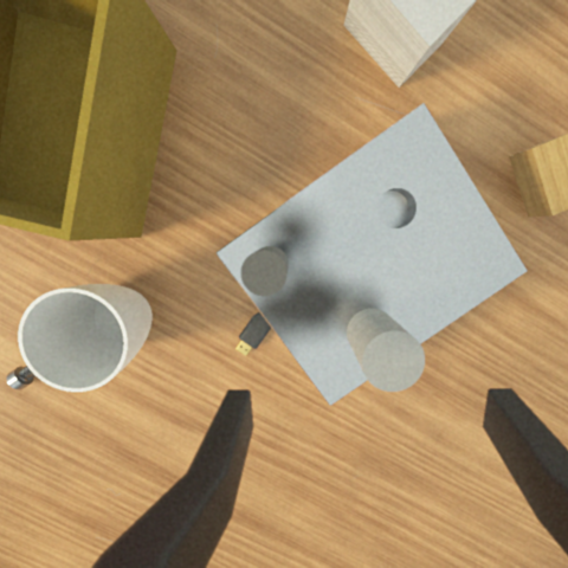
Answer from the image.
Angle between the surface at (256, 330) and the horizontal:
0°
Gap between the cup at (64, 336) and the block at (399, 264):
5 cm
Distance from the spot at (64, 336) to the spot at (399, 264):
18 cm
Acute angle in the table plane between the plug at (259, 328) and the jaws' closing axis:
54°
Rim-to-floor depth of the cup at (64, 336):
5 cm
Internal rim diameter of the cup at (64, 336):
5 cm
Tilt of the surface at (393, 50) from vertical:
0°
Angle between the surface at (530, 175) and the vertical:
0°
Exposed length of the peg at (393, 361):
4 cm
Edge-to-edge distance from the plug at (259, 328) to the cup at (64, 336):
5 cm
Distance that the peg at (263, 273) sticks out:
4 cm
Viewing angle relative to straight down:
8°
